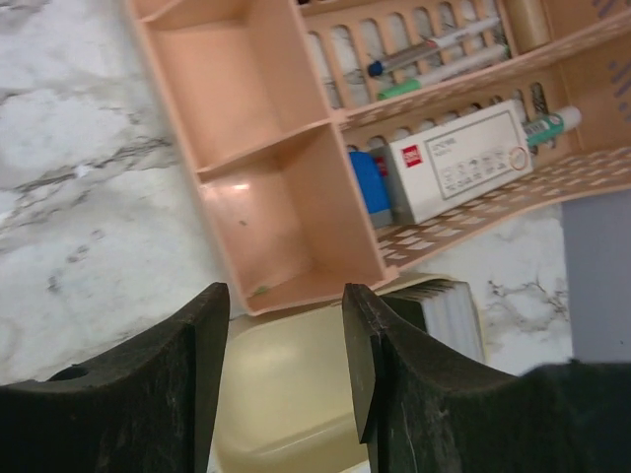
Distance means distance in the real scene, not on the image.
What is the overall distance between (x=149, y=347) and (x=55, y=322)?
183mm

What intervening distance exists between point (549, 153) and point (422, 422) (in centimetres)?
36.4

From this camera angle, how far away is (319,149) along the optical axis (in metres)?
0.217

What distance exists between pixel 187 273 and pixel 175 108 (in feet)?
0.317

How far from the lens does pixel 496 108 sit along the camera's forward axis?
0.986 ft

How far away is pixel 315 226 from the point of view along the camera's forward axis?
262 mm

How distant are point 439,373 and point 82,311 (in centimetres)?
22.6

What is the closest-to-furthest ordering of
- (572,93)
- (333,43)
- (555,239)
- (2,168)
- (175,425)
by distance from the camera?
(175,425) < (2,168) < (333,43) < (572,93) < (555,239)

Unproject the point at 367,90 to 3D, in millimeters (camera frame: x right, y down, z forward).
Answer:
(37, -104, 305)

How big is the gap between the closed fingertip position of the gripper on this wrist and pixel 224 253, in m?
0.090

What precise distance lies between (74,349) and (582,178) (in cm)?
32.2

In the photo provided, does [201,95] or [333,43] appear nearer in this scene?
[201,95]

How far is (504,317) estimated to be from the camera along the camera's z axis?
35.6 cm

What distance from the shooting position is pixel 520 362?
364 mm

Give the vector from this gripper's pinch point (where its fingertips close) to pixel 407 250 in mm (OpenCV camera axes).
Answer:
(60, -12, 87)

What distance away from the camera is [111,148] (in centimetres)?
24.3

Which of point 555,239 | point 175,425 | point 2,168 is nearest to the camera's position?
point 175,425

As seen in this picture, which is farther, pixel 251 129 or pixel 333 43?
pixel 333 43

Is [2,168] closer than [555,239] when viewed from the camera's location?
Yes

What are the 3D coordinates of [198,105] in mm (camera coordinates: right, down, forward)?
(-69, -77, 251)

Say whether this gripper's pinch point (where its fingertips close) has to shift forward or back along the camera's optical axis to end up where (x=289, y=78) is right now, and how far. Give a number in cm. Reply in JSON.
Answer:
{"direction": "forward", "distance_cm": 7.4}

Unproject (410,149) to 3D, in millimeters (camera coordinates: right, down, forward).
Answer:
(60, -56, 274)

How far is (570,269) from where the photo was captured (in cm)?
39.9

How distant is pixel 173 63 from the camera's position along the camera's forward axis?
0.244 m

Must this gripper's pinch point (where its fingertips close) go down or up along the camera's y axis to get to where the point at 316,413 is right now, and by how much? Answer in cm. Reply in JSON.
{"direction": "down", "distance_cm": 10.1}

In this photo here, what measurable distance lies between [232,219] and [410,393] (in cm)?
21.4

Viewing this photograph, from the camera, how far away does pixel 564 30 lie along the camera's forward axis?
1.117 ft
